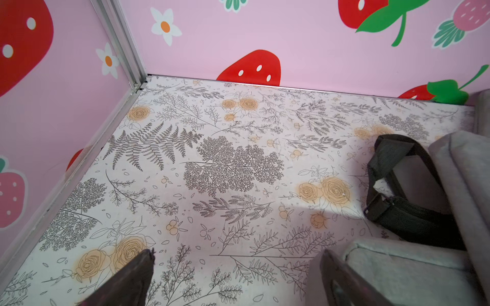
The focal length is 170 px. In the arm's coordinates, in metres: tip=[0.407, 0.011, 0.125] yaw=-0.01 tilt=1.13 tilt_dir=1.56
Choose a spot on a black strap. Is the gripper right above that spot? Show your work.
Black strap: at (419, 224)
Going straight down, the gripper lands at: (239, 274)
Offset right in the image ~ 0.199 m
Offset up in the image ~ 0.041 m
Image right, in the arm's axes = (cos(yaw), sin(yaw)) = (cos(-0.01), sin(-0.01)) = (1.000, -0.010)
Image up, in the arm's axes = (-sin(yaw), cos(yaw)) = (0.010, 1.000)
Move = offset right * image right + offset up * image up = 0.199 * (1.000, -0.010) + 0.041 * (0.010, 1.000) = (0.199, 0.039) m
New position = tip + move = (0.407, 0.011) + (0.199, 0.039) = (0.606, 0.050) m
Length of the move = sqrt(0.199**2 + 0.039**2) = 0.203 m
Lined up (within 0.02 m)? 0.203 >= 0.02, so no
